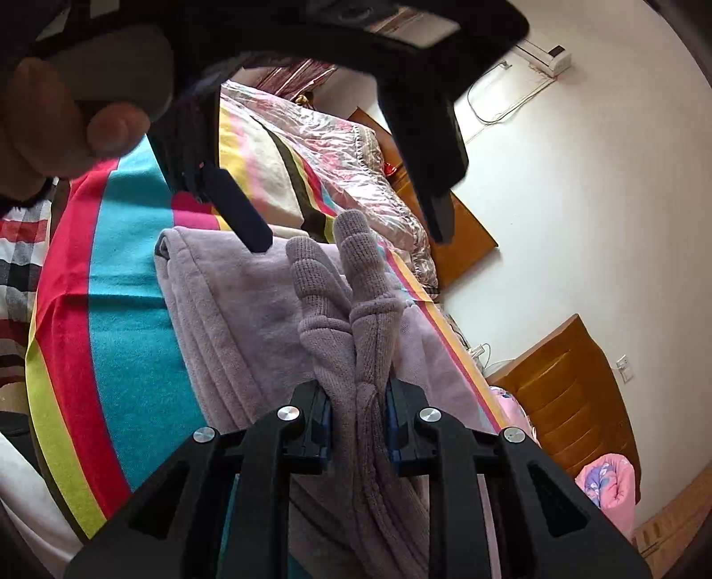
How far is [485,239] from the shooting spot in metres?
1.465

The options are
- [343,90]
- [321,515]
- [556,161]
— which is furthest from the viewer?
[343,90]

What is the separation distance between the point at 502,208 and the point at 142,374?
1759 mm

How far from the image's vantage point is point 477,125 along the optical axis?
1.470 metres

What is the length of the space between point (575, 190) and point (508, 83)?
920 mm

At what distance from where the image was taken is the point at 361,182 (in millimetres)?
1432

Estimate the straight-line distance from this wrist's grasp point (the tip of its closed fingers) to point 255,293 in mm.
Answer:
74

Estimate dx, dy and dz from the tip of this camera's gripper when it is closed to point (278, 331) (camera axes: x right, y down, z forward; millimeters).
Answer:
(-45, -16, 16)

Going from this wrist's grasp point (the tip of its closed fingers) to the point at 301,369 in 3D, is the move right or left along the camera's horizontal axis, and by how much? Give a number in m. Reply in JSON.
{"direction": "left", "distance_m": 0.031}

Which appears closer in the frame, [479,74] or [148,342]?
[479,74]

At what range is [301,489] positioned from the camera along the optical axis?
95mm

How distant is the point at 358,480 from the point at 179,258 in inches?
5.85

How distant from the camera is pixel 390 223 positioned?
4.128ft

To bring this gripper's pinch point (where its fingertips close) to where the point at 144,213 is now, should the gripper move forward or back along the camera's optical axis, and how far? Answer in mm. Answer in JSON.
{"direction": "forward", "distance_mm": 30}

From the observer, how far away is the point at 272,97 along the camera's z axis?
119.1 cm

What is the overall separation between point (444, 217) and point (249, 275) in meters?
0.116

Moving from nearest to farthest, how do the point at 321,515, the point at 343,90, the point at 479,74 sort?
1. the point at 479,74
2. the point at 321,515
3. the point at 343,90

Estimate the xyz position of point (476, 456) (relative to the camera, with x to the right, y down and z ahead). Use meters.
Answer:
(0.035, 0.048, 0.066)

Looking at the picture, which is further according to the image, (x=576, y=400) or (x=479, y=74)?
(x=576, y=400)

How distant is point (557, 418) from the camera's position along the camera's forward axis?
3.679 feet

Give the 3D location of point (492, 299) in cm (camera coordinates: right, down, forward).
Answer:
(79.5, 2.4, 150.0)

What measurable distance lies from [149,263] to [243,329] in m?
0.090

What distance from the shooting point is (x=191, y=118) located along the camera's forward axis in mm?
86

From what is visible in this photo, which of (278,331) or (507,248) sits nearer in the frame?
(278,331)

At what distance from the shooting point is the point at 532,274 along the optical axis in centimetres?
137.5

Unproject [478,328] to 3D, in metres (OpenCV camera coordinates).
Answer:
(0.722, 0.202, 1.544)

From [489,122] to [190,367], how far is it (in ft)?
6.621
